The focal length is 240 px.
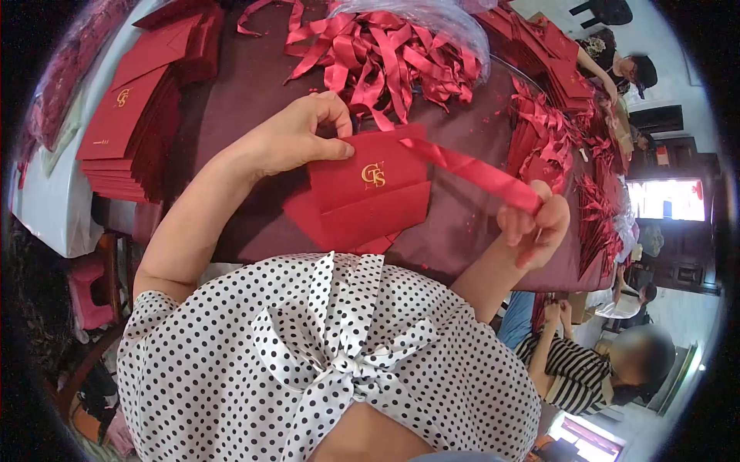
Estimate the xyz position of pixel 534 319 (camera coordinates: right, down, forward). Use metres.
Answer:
(0.677, 0.368, 0.741)

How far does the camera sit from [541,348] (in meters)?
0.57

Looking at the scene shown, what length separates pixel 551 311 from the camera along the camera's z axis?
0.65 m

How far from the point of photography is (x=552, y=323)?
24.06 inches

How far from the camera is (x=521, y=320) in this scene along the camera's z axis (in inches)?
29.83

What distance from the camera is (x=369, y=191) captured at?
266 mm

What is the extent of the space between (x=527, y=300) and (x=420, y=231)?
2.512ft

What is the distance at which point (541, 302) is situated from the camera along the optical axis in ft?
2.43

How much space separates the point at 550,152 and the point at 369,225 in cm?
37.3

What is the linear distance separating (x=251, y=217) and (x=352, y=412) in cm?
24.4

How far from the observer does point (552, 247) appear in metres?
0.18

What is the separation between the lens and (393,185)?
272 mm

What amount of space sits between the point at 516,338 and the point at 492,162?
30.57 inches

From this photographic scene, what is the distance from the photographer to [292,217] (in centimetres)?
27.0

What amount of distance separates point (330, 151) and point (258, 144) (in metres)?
0.06

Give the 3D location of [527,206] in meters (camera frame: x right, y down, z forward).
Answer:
(0.114, -0.017, 0.142)

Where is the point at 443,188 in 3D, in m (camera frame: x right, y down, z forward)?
(0.113, -0.063, 0.345)
